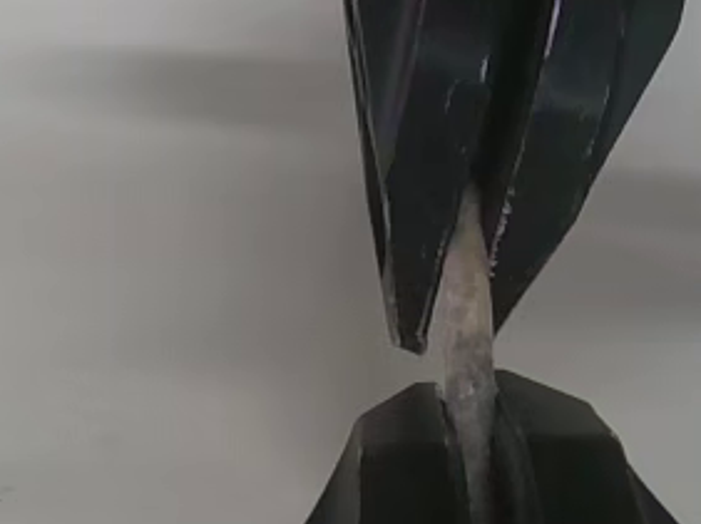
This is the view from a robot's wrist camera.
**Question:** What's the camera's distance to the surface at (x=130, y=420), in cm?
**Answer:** 12.9

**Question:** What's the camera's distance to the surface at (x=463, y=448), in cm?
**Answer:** 8.3

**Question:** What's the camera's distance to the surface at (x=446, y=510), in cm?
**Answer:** 7.0

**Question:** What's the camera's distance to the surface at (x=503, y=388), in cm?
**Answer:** 8.6

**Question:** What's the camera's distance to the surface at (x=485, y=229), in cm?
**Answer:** 9.5

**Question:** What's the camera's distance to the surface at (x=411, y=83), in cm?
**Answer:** 9.0

